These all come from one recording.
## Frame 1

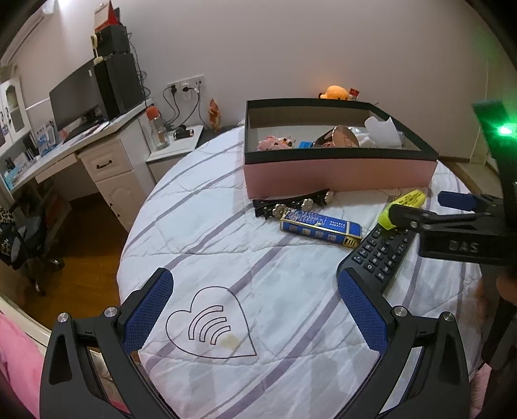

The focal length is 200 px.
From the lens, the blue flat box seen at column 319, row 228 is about 0.175 m away.
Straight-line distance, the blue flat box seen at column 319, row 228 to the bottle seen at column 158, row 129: 1.107 m.
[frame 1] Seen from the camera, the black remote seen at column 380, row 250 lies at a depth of 0.148 m.
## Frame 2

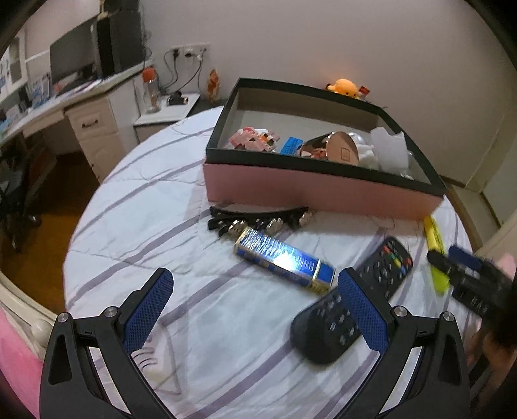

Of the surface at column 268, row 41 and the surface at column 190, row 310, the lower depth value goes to the surface at column 190, row 310.
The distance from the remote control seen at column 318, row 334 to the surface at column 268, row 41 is 1.298 m.
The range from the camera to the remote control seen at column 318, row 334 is 0.109 m.
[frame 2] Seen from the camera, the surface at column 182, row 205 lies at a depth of 0.182 m.
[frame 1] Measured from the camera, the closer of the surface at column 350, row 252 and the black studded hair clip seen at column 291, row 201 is the surface at column 350, row 252.
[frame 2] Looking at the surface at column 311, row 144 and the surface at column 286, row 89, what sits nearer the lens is the surface at column 311, row 144.
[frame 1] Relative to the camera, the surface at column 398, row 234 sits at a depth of 0.159 m.
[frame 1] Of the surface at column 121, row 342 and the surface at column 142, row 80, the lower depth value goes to the surface at column 121, row 342.
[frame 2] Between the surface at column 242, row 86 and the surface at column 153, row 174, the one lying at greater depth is the surface at column 242, row 86.
